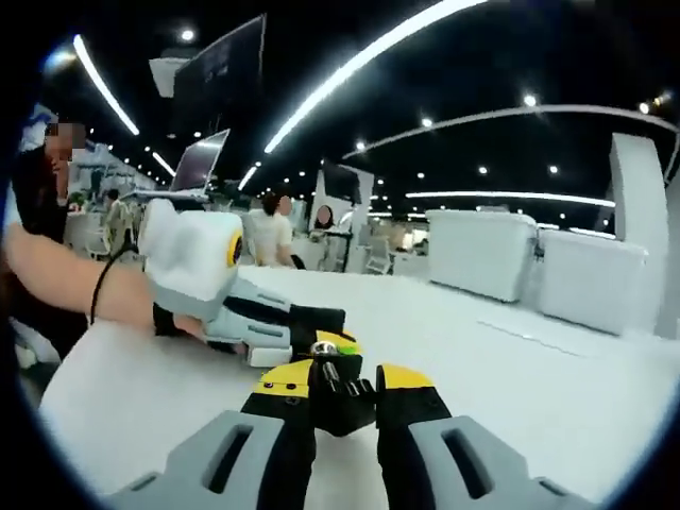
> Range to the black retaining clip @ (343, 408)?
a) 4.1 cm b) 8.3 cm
b)
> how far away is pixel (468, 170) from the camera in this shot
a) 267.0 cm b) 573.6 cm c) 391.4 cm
c)
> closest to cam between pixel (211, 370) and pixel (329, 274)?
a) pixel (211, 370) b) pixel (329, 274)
a)
